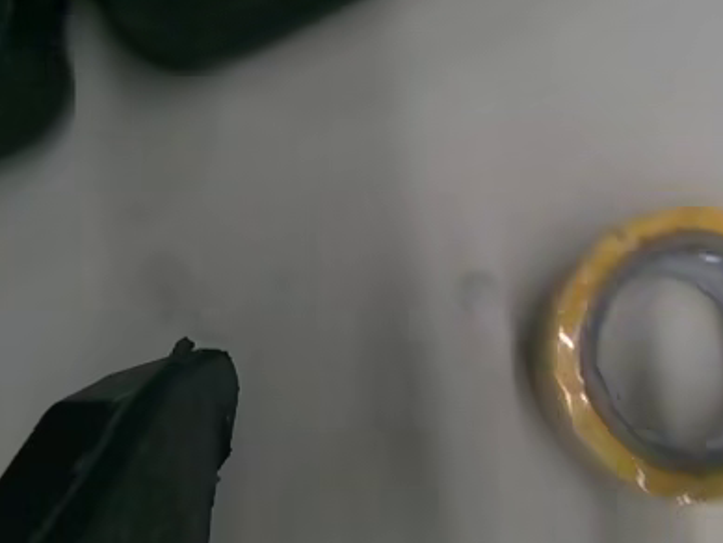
the spot at 612,315 distance from the yellow tape roll seen at 644,467:
2.8 centimetres
depth reading for the yellow tape roll seen at 644,467:
10.8 centimetres
the spot at 435,318 distance from lens:
12.7 centimetres
the spot at 235,32 range from camera:
13.2 centimetres
the spot at 448,179 distance from lens:
13.3 centimetres
the spot at 478,209 z-depth:
13.1 centimetres
